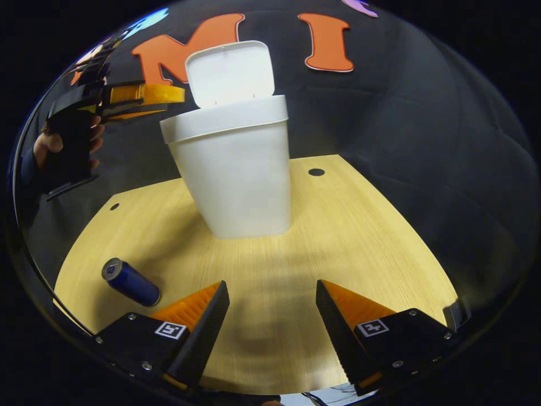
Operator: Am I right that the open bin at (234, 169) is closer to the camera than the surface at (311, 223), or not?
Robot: yes
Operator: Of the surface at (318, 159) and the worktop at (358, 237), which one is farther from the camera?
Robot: the surface at (318, 159)
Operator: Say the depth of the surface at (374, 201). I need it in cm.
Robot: 39.0 centimeters
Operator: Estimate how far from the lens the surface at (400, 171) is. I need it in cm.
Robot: 50.7 centimeters
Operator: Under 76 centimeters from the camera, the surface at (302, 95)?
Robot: yes
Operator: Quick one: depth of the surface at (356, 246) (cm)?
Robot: 29.3 centimeters
